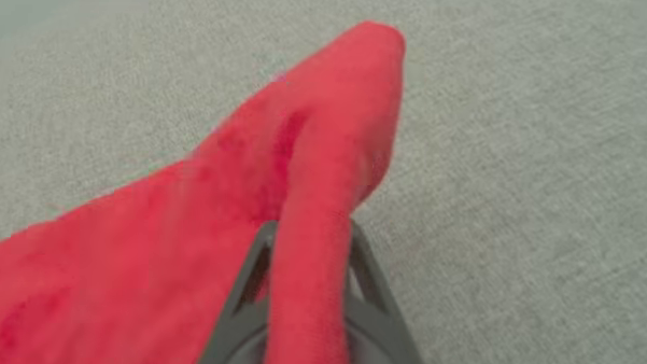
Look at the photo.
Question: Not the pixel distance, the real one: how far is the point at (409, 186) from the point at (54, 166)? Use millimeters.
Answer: 159 mm

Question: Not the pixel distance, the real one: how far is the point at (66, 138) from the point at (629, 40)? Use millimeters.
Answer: 251 mm

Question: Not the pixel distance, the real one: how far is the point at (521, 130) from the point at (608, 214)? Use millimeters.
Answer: 44 mm

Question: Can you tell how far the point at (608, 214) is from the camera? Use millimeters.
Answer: 168 mm

